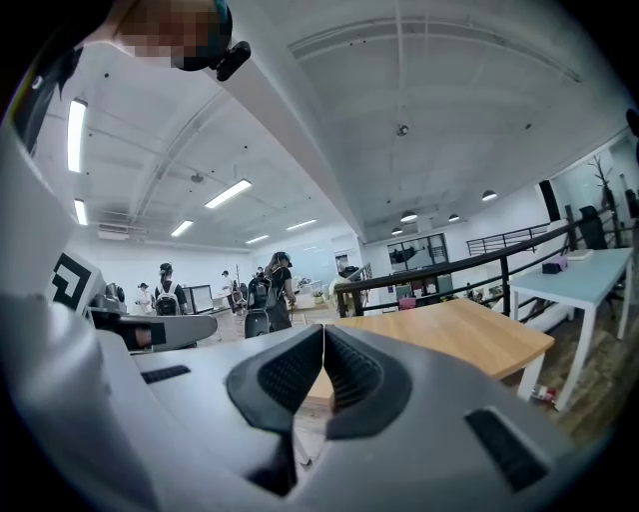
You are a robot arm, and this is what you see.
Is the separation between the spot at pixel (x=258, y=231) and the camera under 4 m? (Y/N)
N.

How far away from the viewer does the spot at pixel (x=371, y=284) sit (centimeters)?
118 cm.

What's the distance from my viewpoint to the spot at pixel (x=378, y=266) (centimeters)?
626 cm.

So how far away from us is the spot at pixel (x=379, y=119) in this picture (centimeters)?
210 cm.

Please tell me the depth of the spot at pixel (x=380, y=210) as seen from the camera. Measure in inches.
232 in.

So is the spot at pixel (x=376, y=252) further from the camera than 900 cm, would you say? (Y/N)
N.

